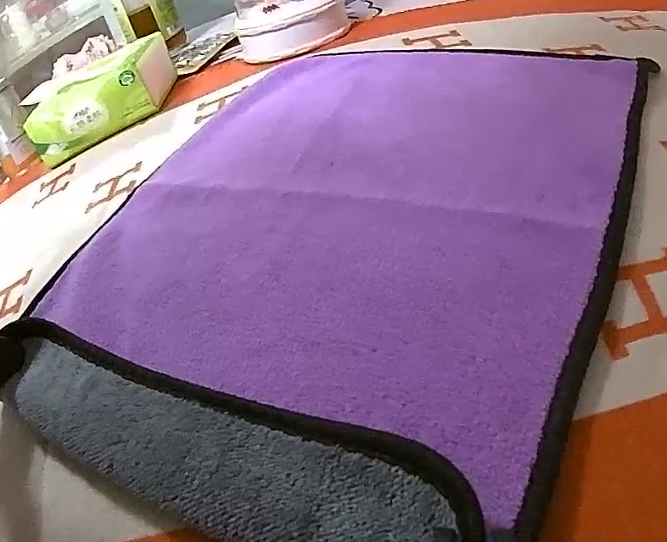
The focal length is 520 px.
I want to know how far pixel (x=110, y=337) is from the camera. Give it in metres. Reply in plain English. Along the camera's viewing axis, pixel (x=110, y=337) is 0.23 m out.
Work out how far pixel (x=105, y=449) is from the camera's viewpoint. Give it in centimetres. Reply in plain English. Pixel (x=105, y=449) appears at a camera distance of 18 cm.
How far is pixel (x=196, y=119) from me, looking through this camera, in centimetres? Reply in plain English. Looking through the camera, pixel (x=196, y=119) is about 41 cm away.
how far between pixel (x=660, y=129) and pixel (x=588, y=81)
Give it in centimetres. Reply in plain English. The actual distance between pixel (x=660, y=129) and pixel (x=588, y=81) is close to 6 cm.
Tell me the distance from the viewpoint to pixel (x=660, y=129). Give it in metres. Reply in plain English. The range from the camera to pixel (x=660, y=129) is 0.24 m.
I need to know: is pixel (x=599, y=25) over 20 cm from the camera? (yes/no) Yes.
